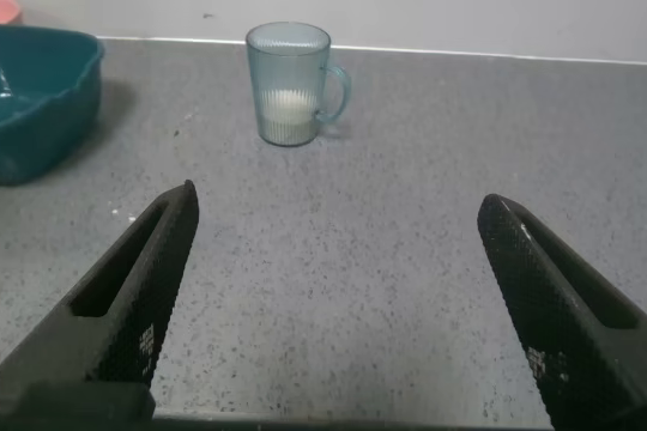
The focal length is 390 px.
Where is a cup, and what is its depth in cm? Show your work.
Position in the image: (272, 40)
Edges: (293, 22), (309, 141)
Span in the image = √((309 − 293)² + (141 − 22)²) = 120 px
Physical span ≈ 12.9 cm
Depth = focal length × physical span / span in the image = 390 × 12.9 / 120 = 41.9 cm
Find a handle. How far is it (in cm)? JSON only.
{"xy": [327, 119], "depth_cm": 44.1}
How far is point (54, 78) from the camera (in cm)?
46.6
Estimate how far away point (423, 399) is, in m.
0.25
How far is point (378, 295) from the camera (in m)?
0.31
